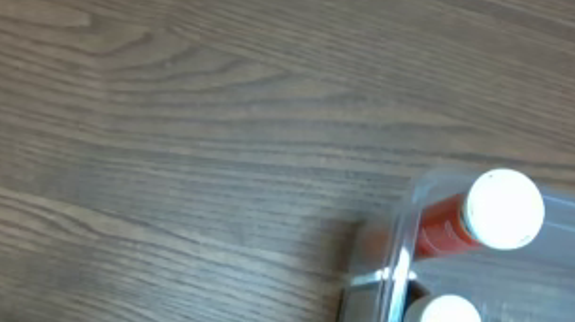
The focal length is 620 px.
Prompt: For a two-finger grasp, how wide is the white cap at x=504, y=202?
a. 0.4 cm
b. 3.4 cm
c. 0.8 cm
d. 1.6 cm
Response: b

Prompt: Need depth of the white cap at x=504, y=202 from the camera.
a. 12.7 cm
b. 105.0 cm
c. 52.0 cm
d. 25.7 cm
Response: d

